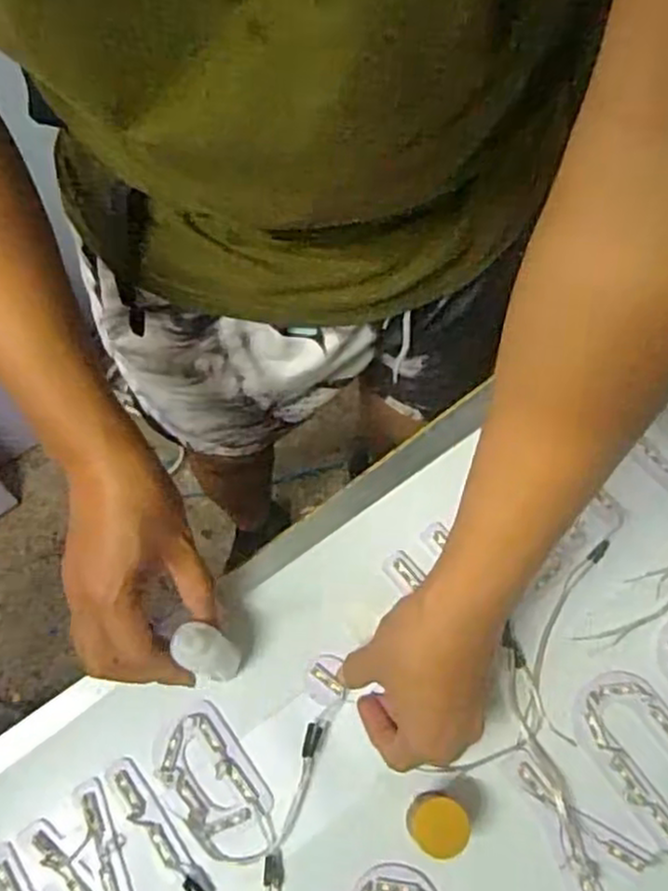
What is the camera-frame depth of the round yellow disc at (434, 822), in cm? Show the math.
Edge pixels: (438, 791), (438, 860)
Physical size across the view ≈ 4.2 cm
Size in the image = 860 - 791 = 69 px
Focal length ≈ 730 px
Distance from the camera = focal length * physical size / size in the image = 730 * 4.2 / 69 = 44.4 cm
